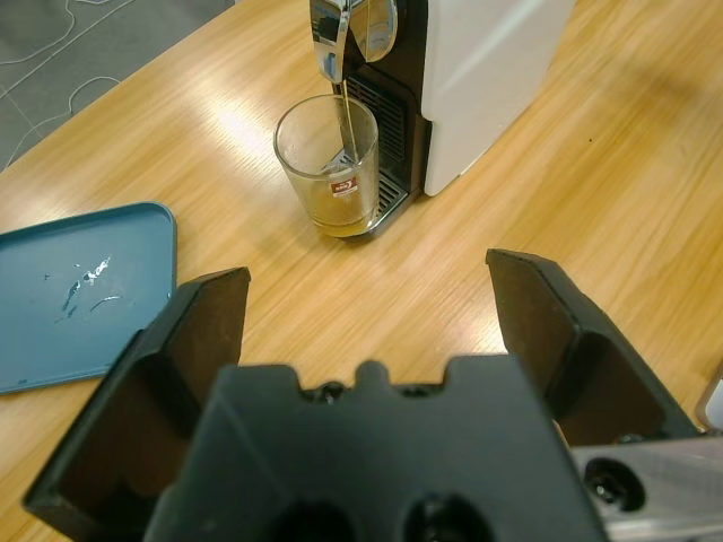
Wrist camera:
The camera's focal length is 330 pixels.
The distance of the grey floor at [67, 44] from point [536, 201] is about 256.0 centimeters.
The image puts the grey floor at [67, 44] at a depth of 170.2 centimeters.
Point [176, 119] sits 39.3 centimeters from the camera.
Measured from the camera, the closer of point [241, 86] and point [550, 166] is point [550, 166].
